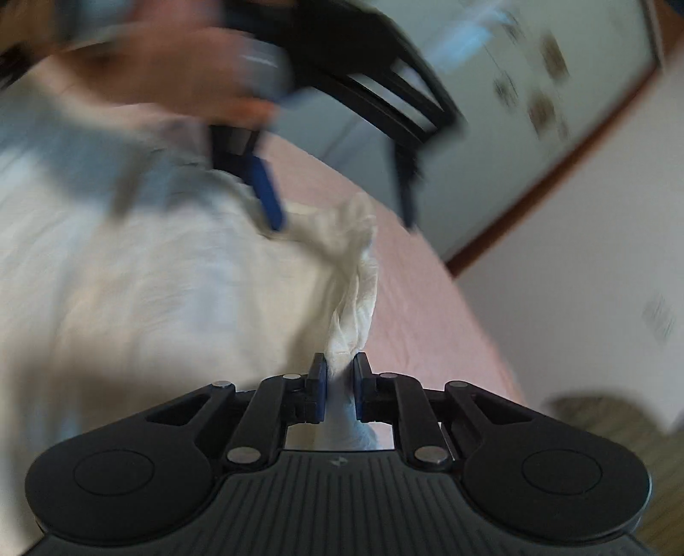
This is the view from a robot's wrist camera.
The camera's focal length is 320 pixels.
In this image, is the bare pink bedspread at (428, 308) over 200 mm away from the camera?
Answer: yep
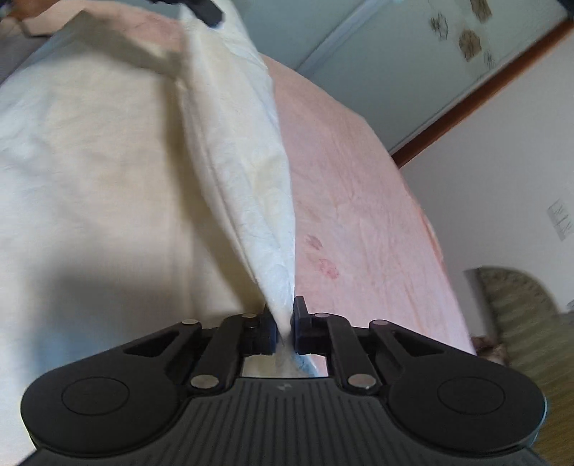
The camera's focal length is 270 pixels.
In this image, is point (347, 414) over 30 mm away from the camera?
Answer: yep
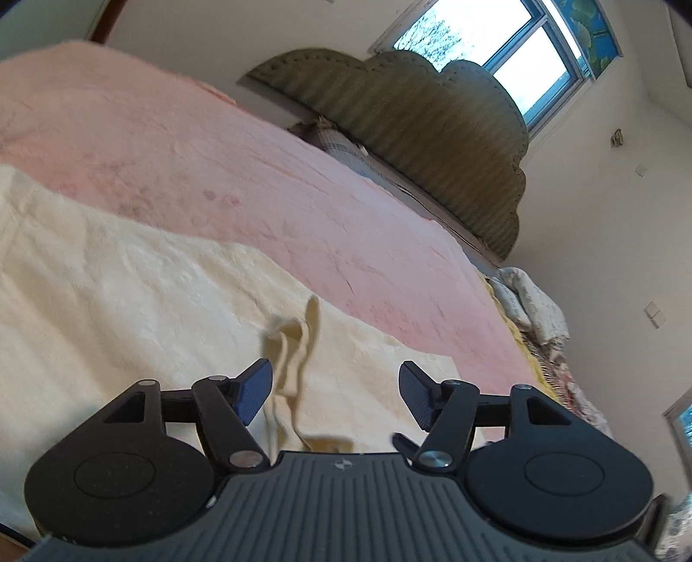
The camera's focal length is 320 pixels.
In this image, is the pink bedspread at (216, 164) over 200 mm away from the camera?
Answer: yep
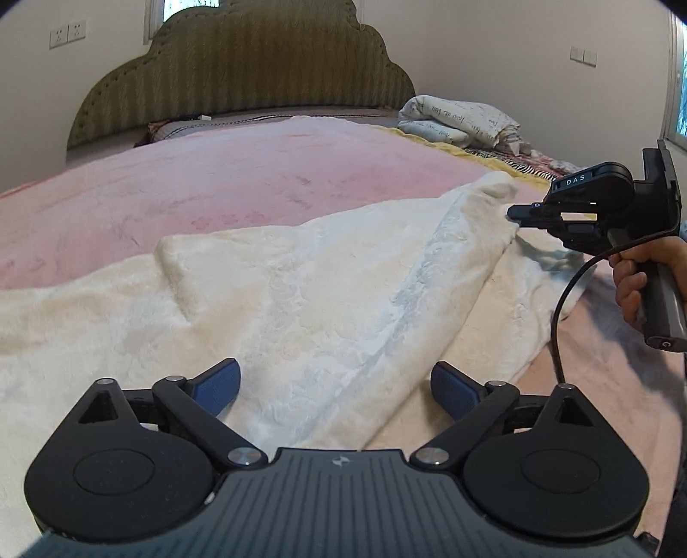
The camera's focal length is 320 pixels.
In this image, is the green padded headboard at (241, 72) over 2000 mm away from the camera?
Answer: nope
